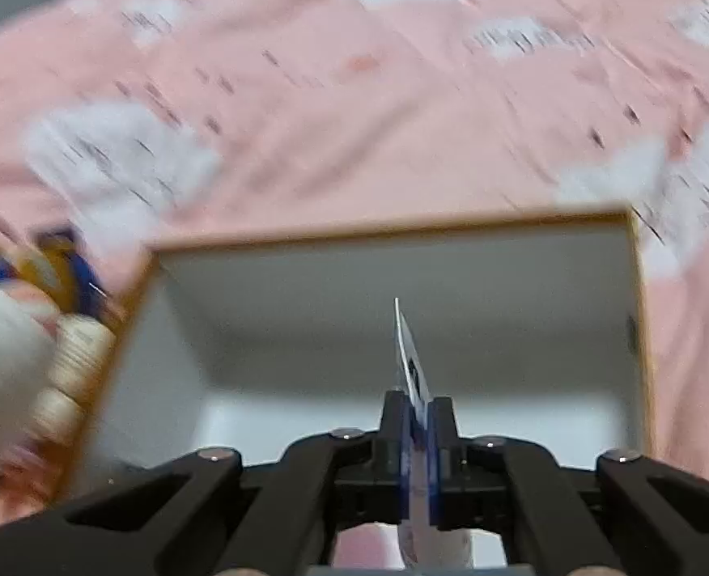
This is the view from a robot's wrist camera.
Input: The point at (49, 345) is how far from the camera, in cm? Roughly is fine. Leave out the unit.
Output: 25
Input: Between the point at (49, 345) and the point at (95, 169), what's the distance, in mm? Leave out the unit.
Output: 349
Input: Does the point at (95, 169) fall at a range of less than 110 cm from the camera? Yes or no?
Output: Yes.
